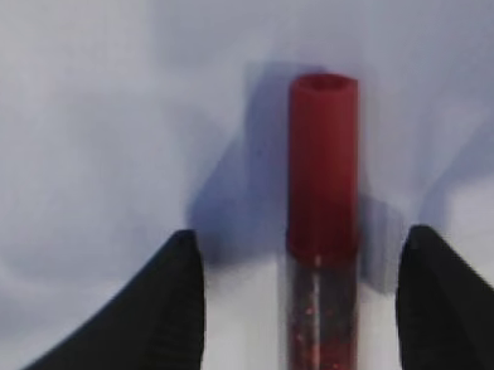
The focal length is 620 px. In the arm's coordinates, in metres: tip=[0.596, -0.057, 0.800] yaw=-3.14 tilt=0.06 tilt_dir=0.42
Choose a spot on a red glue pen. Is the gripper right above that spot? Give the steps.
Red glue pen: at (321, 217)
Where the gripper would land: (296, 245)
Error right in the picture ≈ 0.005 m
Error up in the picture ≈ 0.012 m
Picture right, in the arm's axes = (cos(yaw), sin(yaw)) = (cos(-3.14), sin(-3.14)) = (-1.000, -0.002)
Picture up, in the arm's axes = (-sin(yaw), cos(yaw)) = (0.002, -1.000)
Move = error right * picture right + error up * picture up = 0.005 * (-1.000, -0.002) + 0.012 * (0.002, -1.000) = (-0.005, -0.012) m
New position = tip + move = (0.596, -0.057) + (-0.005, -0.012) = (0.591, -0.069) m
Distance to move = sqrt((-0.005)^2 + (-0.012)^2) = 0.013 m
Lined up (within 0.02 m)? 0.013 < 0.02, so yes
